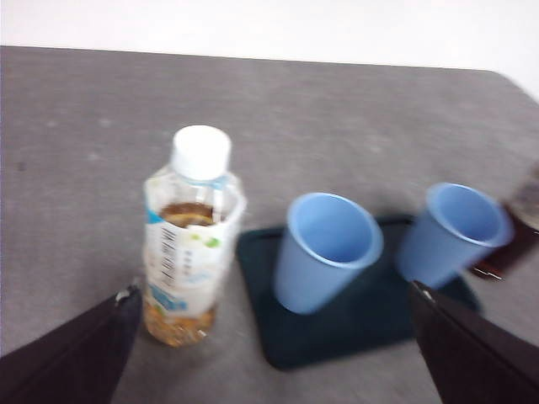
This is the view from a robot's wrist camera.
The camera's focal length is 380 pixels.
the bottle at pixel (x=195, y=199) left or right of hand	left
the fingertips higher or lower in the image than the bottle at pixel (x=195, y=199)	lower
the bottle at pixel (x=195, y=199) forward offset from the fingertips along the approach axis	11.4 centimeters
